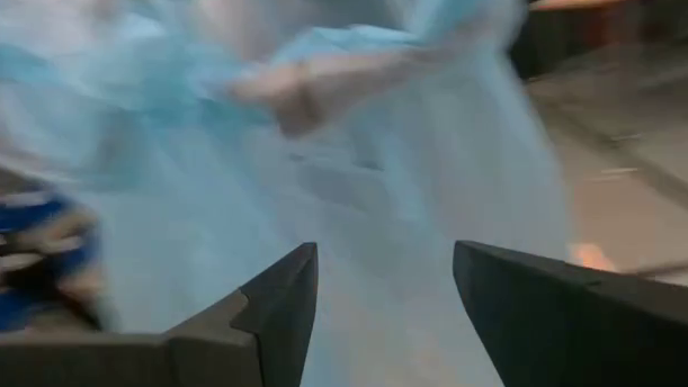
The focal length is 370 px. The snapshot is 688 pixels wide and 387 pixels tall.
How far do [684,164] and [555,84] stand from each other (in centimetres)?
208.0

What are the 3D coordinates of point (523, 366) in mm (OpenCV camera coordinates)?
(36, 35, 72)

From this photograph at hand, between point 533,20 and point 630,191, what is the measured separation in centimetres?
239.8

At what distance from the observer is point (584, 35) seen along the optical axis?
3.534 meters

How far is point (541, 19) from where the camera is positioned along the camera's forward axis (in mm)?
3623

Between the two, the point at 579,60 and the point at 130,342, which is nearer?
the point at 130,342

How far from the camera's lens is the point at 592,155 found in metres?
2.520

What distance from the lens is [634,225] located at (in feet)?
6.018

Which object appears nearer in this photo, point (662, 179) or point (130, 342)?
point (130, 342)

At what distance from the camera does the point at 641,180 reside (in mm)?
2116

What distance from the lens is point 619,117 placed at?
280.3cm

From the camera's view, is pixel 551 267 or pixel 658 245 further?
pixel 658 245

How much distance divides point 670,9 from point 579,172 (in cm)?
156.6

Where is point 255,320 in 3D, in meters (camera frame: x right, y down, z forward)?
(-0.015, 0.022, 0.062)

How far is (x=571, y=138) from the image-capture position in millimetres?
2831

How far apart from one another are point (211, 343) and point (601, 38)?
14.830ft

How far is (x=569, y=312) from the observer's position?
6.1 cm

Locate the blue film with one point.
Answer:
[360, 156]
